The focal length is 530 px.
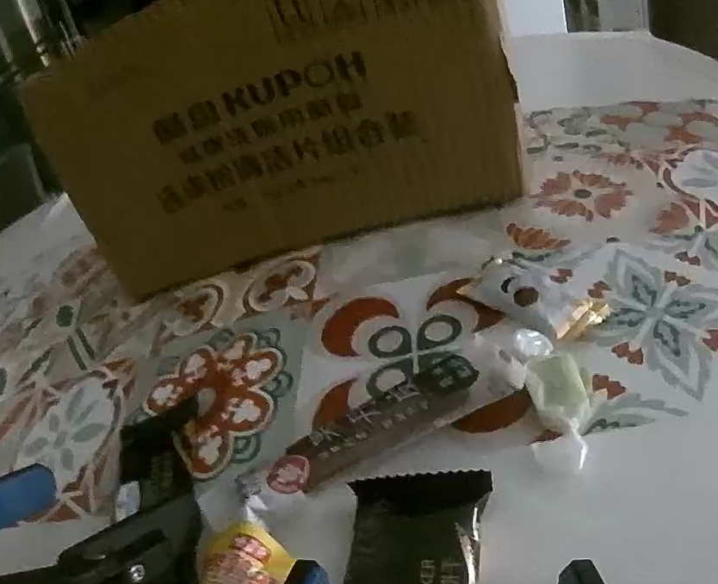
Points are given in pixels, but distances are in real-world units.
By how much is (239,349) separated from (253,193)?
3.14 inches

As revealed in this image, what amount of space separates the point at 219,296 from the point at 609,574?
0.748 feet

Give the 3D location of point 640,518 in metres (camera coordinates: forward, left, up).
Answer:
(0.118, -0.075, -0.058)

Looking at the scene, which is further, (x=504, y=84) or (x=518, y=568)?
(x=504, y=84)

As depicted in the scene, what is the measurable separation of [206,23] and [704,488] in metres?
0.255

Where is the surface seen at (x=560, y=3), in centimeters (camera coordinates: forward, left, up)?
(120.5, -47.8, 80.6)

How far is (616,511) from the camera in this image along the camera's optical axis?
122mm

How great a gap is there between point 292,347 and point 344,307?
2.9cm

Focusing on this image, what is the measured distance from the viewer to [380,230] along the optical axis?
0.276 meters

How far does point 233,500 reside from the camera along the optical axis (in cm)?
15.1

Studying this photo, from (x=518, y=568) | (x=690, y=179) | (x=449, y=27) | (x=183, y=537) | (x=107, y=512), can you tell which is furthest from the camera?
(x=690, y=179)

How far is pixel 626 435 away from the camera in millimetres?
140

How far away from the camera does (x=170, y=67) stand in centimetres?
22.0

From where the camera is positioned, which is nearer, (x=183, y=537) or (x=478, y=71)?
(x=183, y=537)

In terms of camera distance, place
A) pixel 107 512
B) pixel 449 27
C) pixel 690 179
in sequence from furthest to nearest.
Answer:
1. pixel 690 179
2. pixel 449 27
3. pixel 107 512

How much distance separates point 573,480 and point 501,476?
0.021m

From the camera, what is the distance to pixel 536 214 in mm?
251

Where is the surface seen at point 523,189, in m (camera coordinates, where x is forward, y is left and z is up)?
(0.256, -0.080, 0.054)

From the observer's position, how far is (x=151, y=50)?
0.701ft

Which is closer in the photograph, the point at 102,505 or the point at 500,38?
the point at 102,505

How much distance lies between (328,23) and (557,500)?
20.3 cm

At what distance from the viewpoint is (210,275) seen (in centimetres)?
29.7

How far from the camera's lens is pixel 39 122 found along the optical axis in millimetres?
232
